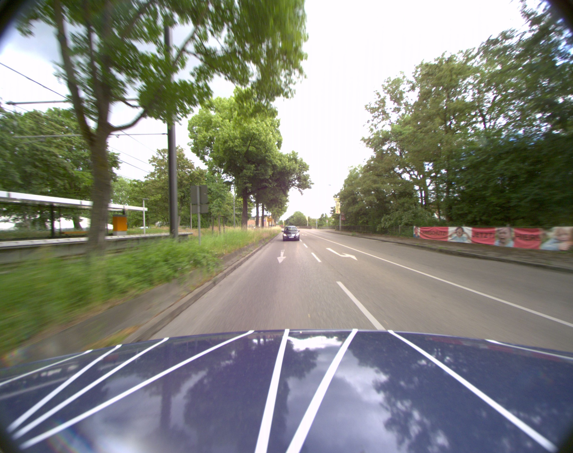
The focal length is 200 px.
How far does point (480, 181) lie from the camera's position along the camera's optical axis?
39.3ft

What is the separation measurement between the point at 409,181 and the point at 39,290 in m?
28.6

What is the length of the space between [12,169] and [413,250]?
30.7 meters

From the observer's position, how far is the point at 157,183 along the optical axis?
2916cm

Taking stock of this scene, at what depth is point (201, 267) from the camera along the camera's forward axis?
5.84 m

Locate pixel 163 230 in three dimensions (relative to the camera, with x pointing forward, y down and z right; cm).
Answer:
(2838, 23, -1746)

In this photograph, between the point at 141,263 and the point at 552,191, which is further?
the point at 552,191

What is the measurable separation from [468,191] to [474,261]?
6.32 m

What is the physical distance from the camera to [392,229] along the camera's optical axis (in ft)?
72.0

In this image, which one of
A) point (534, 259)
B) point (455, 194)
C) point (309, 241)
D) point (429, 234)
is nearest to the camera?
point (534, 259)

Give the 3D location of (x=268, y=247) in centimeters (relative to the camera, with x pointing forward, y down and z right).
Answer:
(1609, 149, -156)

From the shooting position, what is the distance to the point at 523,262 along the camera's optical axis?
767 cm

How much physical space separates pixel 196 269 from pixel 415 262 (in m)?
8.45

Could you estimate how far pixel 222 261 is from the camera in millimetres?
7579

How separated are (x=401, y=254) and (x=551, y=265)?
4.87 m

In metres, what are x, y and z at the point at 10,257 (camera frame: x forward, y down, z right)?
(10.70, 1.53, -14.73)

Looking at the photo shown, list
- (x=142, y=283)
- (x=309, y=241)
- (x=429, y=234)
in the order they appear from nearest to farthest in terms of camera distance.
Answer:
(x=142, y=283) < (x=429, y=234) < (x=309, y=241)

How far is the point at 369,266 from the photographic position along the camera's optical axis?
784 cm

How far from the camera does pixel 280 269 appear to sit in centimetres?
769

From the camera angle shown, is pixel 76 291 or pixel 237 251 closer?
pixel 76 291

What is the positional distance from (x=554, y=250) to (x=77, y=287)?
49.8ft

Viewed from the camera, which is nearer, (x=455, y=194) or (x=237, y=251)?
(x=237, y=251)

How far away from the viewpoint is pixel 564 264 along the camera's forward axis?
6.97 m
